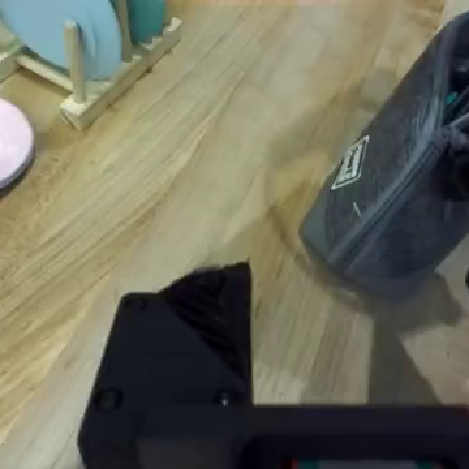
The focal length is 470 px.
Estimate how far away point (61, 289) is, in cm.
25.5
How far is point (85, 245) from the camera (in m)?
0.271
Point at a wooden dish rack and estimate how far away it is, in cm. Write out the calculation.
Position in the image: (3, 56)
Opposite edges: (77, 25), (77, 128)
Apparent size = 128 - 25 = 103 px
Actual size ≈ 6.5 cm
Distance = focal length × actual size / apparent size = 470 × 6.5 / 103 = 29.7 cm
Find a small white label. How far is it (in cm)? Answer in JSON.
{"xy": [348, 176], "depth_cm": 28.1}
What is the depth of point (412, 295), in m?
0.298
